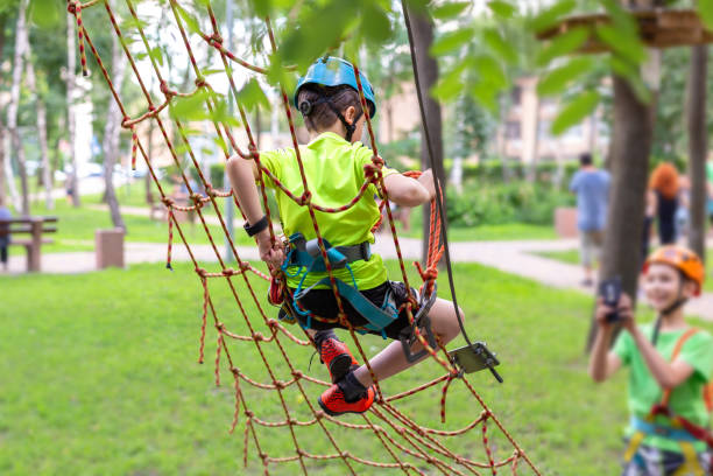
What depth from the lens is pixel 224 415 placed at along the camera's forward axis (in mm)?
4242

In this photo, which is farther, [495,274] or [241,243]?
[241,243]

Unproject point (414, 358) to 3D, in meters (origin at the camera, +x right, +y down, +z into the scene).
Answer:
(0.12, 0.26, 1.70)

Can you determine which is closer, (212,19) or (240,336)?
(212,19)

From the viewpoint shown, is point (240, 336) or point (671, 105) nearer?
point (240, 336)

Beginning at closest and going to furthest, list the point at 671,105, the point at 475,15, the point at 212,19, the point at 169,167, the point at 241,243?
the point at 475,15 → the point at 212,19 → the point at 169,167 → the point at 241,243 → the point at 671,105

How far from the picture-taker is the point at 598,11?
169 centimetres

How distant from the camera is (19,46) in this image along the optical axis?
475 inches

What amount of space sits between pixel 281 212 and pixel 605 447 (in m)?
3.57

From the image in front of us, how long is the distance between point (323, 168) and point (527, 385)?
3.19 meters

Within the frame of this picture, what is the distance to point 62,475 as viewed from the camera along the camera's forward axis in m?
4.10

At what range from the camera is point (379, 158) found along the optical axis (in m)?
1.51

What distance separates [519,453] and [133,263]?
257 inches

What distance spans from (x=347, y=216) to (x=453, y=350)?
0.36m

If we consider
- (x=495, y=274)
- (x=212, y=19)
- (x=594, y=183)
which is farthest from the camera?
(x=594, y=183)

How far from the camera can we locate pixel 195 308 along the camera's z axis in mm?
3521

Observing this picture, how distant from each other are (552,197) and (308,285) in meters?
16.5

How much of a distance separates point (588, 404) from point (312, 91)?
4.10m

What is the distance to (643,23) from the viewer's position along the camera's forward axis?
3641 mm

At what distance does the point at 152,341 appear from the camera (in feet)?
14.9

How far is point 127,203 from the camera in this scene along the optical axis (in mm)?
22531

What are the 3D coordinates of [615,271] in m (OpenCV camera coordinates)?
(1.87, 0.24, 5.71)

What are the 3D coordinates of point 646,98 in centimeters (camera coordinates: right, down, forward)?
(41, -19, 111)
